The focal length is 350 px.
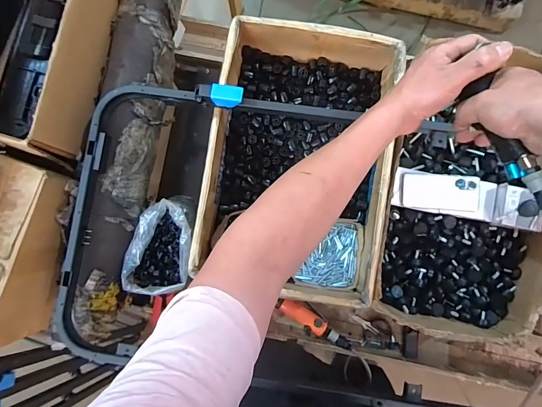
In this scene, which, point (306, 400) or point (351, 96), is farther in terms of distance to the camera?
point (351, 96)

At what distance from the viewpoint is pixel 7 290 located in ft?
2.002

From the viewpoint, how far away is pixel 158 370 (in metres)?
0.272

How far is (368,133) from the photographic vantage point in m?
0.412

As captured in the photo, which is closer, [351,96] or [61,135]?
[61,135]

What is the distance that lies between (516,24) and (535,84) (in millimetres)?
1488

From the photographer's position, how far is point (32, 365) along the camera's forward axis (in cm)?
73.0

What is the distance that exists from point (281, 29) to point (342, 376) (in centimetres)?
94.9

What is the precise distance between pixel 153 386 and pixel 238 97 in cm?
47.0

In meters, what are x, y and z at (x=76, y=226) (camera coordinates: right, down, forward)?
(-0.347, 0.042, 0.617)

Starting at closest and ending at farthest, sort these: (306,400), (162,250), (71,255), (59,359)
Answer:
(306,400) < (71,255) < (162,250) < (59,359)

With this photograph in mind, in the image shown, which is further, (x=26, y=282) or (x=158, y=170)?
(x=158, y=170)

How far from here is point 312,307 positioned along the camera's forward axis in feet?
2.698

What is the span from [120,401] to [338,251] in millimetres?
587

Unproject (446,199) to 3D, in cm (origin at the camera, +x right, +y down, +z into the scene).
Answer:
(37.3, -0.8, 74.8)

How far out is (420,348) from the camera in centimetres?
84.6

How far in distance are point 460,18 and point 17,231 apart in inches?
70.66

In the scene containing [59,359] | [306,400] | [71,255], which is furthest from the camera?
[59,359]

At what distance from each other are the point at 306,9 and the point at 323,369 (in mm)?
1552

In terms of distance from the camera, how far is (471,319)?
74.7cm

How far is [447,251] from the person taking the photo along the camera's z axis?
2.524 feet

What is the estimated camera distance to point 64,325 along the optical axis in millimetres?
625

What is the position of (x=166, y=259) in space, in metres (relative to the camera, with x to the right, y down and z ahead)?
(-0.213, 0.115, 0.708)
